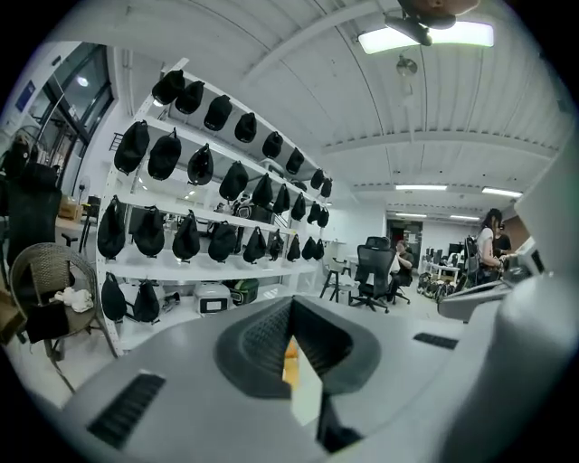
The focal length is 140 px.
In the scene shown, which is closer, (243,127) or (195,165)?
(195,165)

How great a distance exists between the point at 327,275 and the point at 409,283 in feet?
6.14

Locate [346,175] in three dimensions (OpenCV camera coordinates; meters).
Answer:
(1.539, -1.563, 3.509)

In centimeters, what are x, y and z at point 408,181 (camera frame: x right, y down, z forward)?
(315.1, -135.4, 287.1)

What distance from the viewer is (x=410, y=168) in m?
2.37

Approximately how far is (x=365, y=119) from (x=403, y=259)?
2546mm

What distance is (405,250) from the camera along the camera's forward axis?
88.48 inches

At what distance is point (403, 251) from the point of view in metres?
2.23

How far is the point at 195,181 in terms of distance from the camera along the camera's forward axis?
0.62 m

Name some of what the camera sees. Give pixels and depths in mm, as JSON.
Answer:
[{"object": "office chair", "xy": [373, 270], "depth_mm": 1662}]

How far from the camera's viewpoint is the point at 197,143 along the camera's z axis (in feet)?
1.97

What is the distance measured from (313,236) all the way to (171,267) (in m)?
1.39

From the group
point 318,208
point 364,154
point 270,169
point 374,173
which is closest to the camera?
point 270,169

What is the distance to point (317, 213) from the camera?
58.20 inches

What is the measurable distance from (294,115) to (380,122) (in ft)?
4.45

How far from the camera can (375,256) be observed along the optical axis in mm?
1641

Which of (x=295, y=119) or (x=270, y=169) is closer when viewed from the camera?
(x=270, y=169)

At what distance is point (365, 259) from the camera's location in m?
1.76
